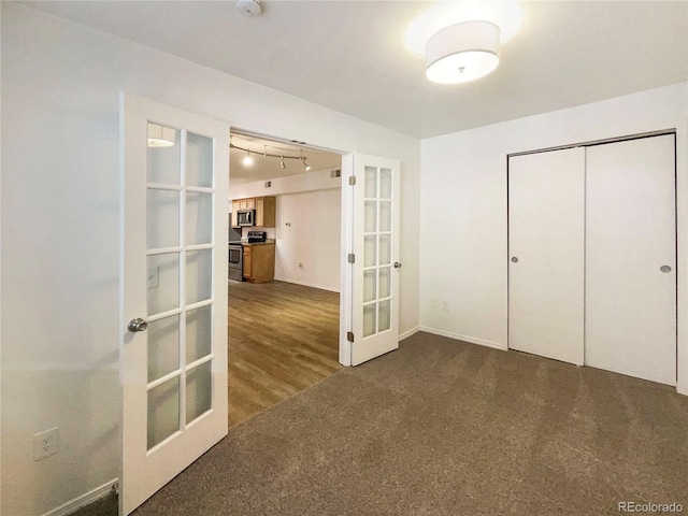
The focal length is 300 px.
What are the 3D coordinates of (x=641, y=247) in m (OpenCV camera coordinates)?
(2.54, -0.09, 2.61)

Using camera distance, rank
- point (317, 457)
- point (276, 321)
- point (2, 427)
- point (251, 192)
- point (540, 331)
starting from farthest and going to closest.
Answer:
1. point (251, 192)
2. point (276, 321)
3. point (540, 331)
4. point (317, 457)
5. point (2, 427)

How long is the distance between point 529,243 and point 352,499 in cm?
283

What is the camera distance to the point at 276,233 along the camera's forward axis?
8039mm

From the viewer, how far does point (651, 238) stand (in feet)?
8.39

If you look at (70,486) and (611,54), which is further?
(611,54)

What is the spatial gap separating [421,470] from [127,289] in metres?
1.78

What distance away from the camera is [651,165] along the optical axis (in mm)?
2543

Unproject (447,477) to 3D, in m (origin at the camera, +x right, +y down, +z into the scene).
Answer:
(0.55, 1.18, 1.63)

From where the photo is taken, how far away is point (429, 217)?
382 cm

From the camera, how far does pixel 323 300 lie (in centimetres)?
579

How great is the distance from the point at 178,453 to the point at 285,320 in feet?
9.25

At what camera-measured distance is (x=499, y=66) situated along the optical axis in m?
2.02

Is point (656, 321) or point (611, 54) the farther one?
point (656, 321)

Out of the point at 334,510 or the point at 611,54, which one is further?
the point at 611,54

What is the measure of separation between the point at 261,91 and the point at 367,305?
209 centimetres

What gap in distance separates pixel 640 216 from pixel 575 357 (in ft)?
4.55

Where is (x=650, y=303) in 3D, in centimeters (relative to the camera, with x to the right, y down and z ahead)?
(260, 39, 258)

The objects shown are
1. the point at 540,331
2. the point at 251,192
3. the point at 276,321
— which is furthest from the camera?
the point at 251,192

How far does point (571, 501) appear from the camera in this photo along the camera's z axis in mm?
1479

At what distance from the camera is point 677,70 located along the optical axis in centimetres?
212

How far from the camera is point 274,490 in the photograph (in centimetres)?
155

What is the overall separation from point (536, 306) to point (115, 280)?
355 cm
